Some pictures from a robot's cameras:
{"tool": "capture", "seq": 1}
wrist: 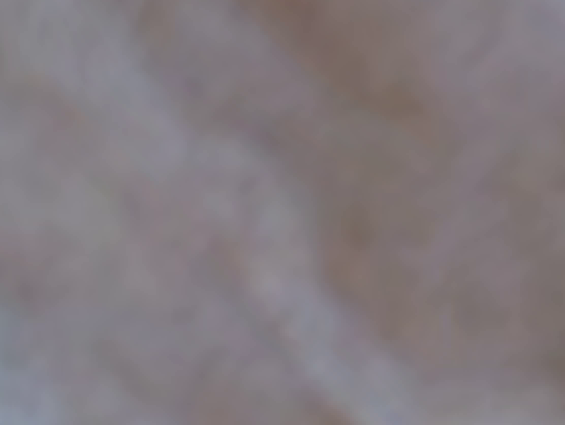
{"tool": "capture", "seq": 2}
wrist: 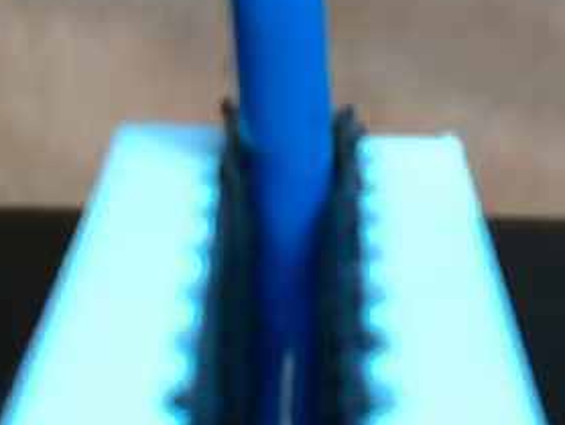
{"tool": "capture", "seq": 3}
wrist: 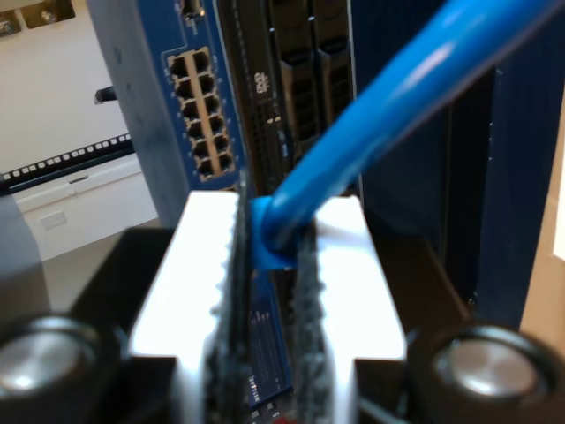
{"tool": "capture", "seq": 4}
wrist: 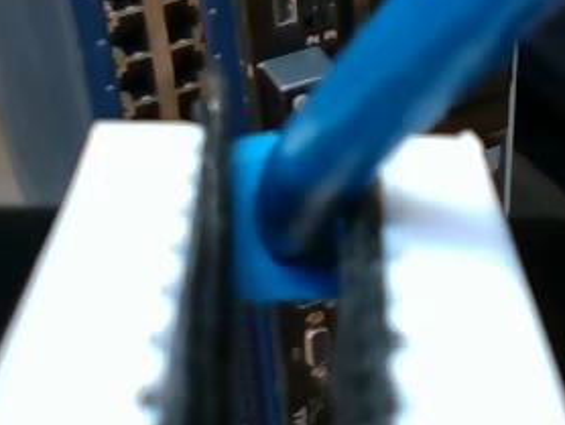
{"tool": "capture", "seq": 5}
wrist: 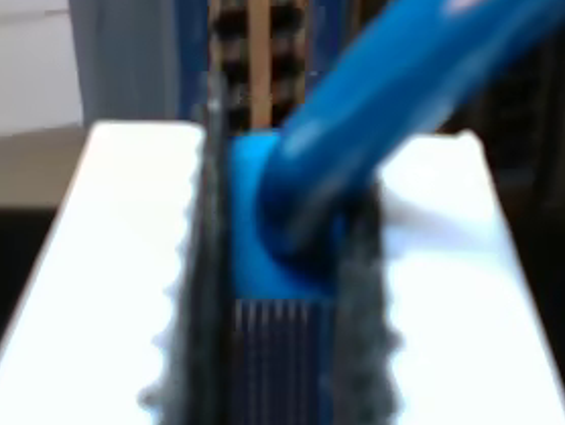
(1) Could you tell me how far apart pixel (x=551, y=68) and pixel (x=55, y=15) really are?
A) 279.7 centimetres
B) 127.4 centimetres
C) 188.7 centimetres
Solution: A
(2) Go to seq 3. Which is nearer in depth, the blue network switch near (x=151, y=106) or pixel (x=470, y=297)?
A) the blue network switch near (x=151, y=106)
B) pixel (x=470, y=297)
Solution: A
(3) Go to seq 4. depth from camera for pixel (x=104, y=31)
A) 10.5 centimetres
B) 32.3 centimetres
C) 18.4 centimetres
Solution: B
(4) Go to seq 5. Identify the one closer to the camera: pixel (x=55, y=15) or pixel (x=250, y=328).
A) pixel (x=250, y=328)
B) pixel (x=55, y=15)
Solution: A
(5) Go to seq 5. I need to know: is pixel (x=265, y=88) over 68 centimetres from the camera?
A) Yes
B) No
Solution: B
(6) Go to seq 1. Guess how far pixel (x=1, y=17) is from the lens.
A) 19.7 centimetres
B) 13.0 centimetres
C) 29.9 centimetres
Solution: A
